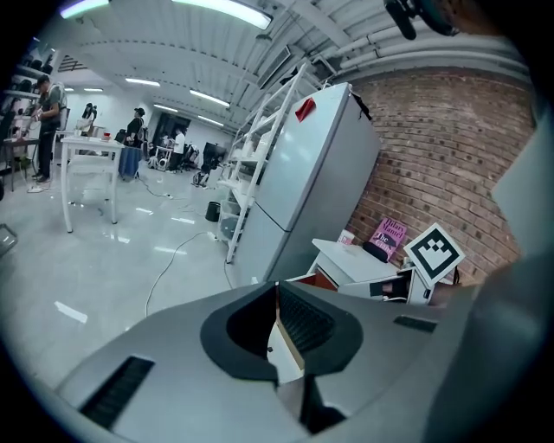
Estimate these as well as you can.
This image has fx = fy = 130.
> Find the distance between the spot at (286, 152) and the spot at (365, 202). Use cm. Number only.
68.3
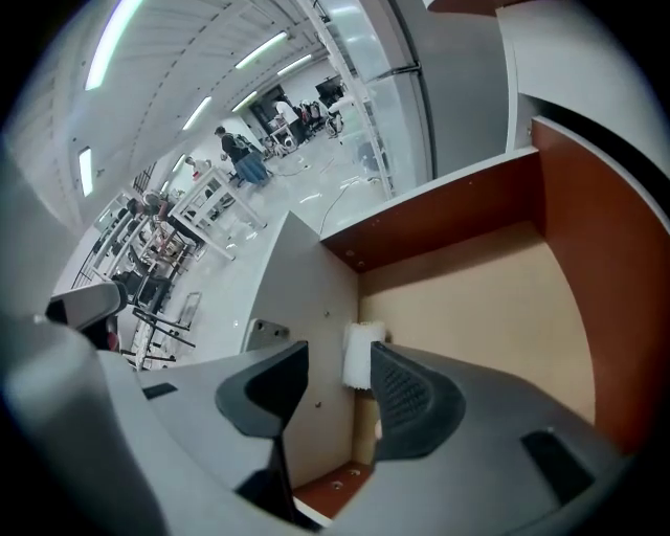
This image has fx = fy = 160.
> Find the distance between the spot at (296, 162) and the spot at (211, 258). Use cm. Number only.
222.0
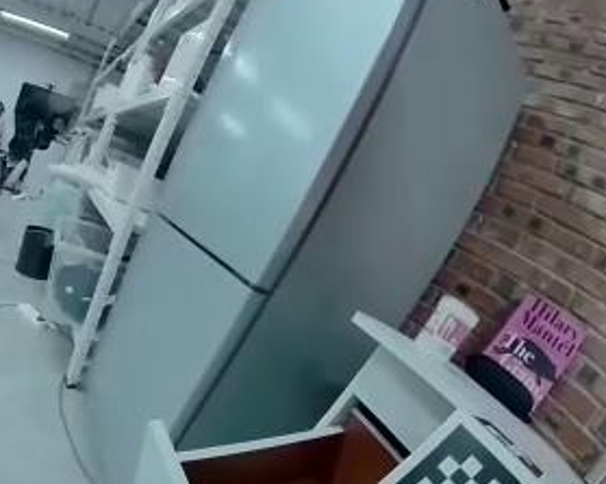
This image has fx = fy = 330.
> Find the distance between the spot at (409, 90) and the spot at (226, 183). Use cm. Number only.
35.5
